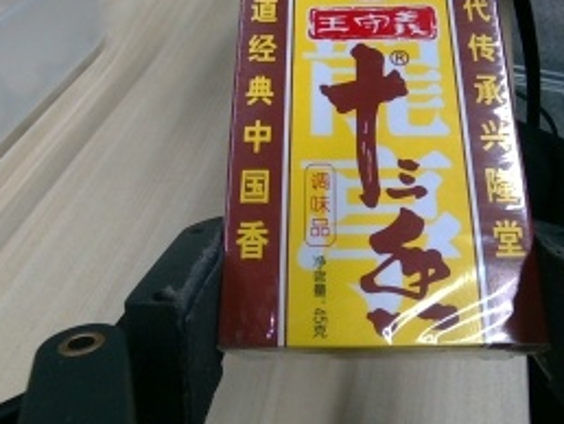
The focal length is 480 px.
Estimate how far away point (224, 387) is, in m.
0.157
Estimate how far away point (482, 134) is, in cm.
8.7
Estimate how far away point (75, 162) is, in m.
0.211
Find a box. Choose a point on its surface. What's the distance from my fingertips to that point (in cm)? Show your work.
Where the fingertips would meet: pixel (372, 252), depth ≈ 11.4 cm
Box: pixel (379, 224), depth ≈ 8.1 cm
Ahead = object depth - fingertip depth = 8.1 - 11.4 = -3.3 cm
Right of the fingertips ≈ -0.2 cm
Down from the fingertips ≈ -0.7 cm
Total distance = sqrt(ahead^2 + right^2 + down^2) = sqrt((-3.3)^2 + (-0.2)^2 + (-0.7)^2) = 3.4 cm
